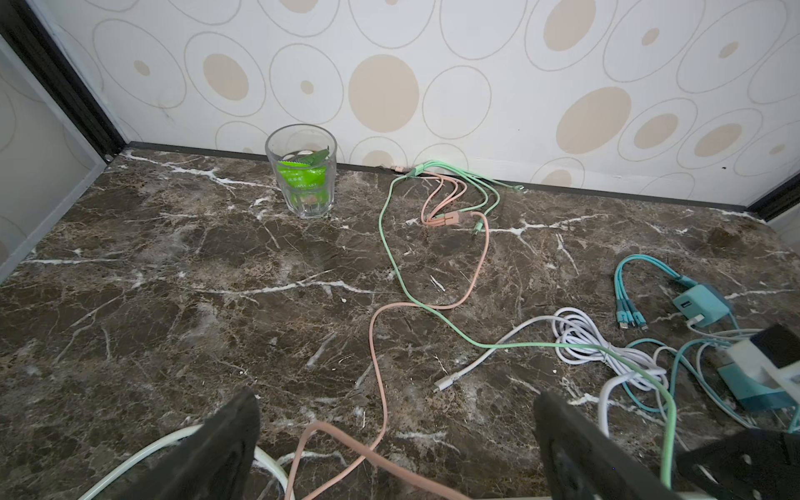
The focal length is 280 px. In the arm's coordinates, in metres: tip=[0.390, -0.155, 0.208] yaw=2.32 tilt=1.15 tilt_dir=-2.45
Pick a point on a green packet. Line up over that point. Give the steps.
Green packet: pixel (304, 178)
Where the gripper would land: (369, 457)
Offset right in the picture: about -0.096 m
Offset up in the picture: about 0.254 m
Picture right, in the arm's axes = (cos(yaw), sin(yaw)) = (cos(2.32), sin(2.32)) = (-0.681, 0.732)
Picture up, in the arm's axes = (-sin(yaw), cos(yaw)) = (-0.732, -0.681)
Move = offset right * picture right + offset up * picture up = -0.096 * (-0.681, 0.732) + 0.254 * (-0.732, -0.681) = (-0.121, -0.243) m
New position = tip + move = (0.390, -0.155) + (-0.121, -0.243) = (0.269, -0.398) m
Length of the move = sqrt((-0.121)^2 + (-0.243)^2) = 0.271 m
Lined up to begin with (within 0.02 m)? 0.271 >= 0.02, so no
